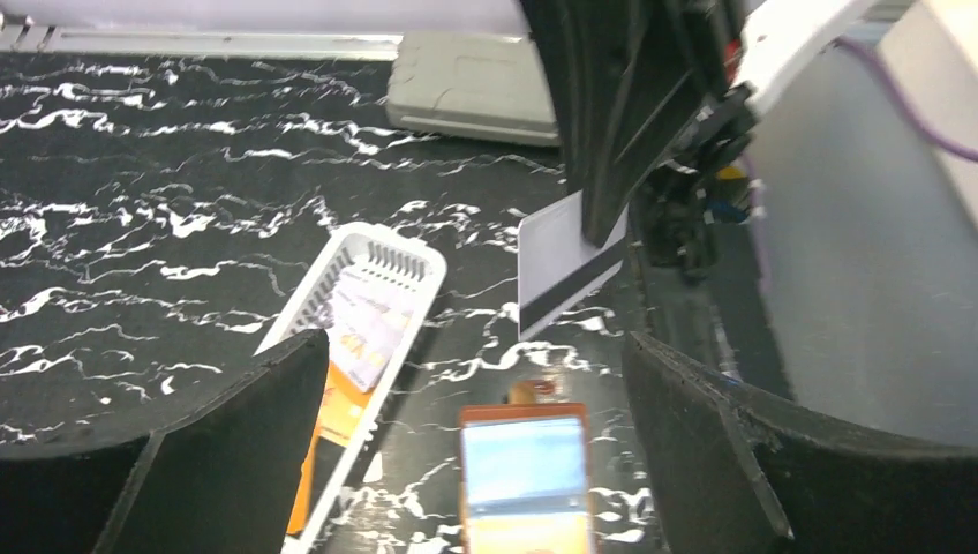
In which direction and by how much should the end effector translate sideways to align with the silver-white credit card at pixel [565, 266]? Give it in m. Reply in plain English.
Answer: Roughly 0.039m to the right.
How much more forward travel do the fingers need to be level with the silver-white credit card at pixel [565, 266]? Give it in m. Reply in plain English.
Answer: Something like 0.059m.
